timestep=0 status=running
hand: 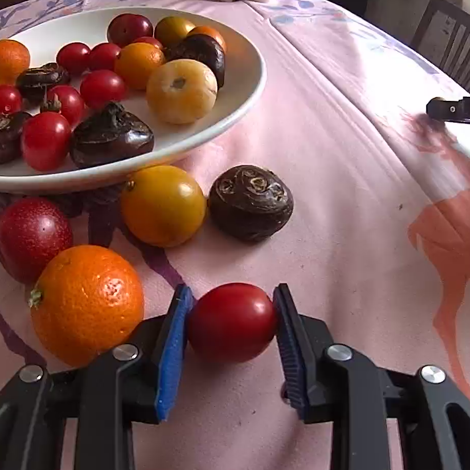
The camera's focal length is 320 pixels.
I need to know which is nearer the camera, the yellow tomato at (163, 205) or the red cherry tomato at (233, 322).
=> the red cherry tomato
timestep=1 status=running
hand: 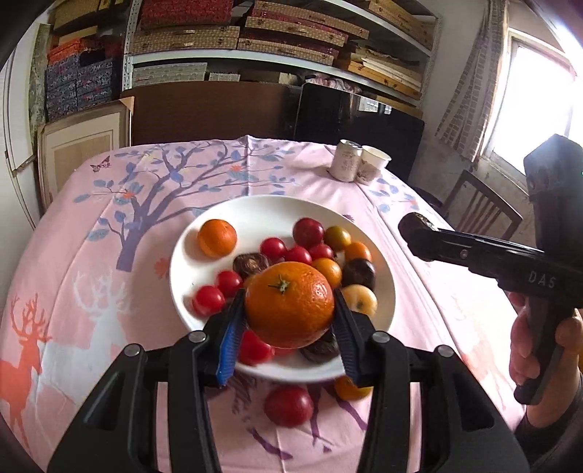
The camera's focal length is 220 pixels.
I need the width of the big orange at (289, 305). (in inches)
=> 1.7 in
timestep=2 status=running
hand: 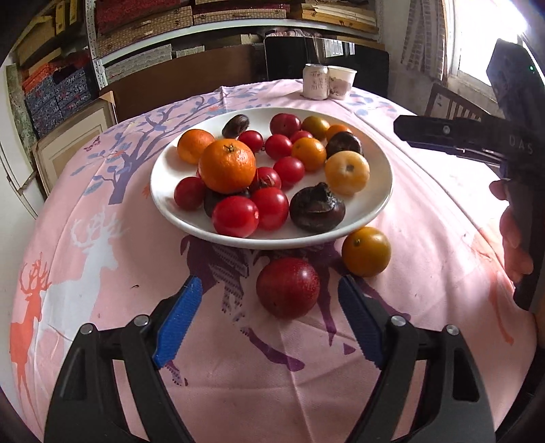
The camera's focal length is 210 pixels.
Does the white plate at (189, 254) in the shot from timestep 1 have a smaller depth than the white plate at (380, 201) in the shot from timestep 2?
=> no
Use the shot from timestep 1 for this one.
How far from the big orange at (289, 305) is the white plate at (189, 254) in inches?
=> 7.0 in
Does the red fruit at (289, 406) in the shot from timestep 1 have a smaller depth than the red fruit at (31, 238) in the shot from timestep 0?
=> no
